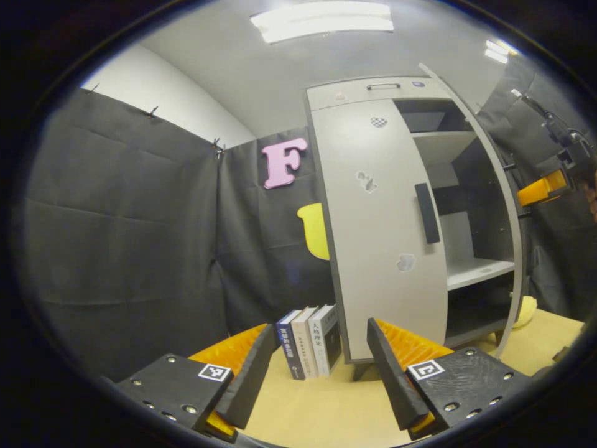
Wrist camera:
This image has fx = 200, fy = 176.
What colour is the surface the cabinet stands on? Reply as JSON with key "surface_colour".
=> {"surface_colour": "tan"}
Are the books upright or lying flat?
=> Upright
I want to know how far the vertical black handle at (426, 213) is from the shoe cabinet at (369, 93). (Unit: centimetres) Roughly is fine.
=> about 48cm
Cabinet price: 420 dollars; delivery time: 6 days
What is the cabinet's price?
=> 420 dollars
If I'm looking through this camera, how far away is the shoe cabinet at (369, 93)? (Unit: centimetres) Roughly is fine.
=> about 48cm
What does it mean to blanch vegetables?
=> Boil briefly, then chill in ice water
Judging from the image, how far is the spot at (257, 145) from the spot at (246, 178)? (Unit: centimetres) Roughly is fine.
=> about 31cm
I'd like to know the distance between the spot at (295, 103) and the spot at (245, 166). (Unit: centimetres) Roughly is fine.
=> about 184cm
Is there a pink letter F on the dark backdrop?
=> Yes, a pink letter F is on the dark backdrop.
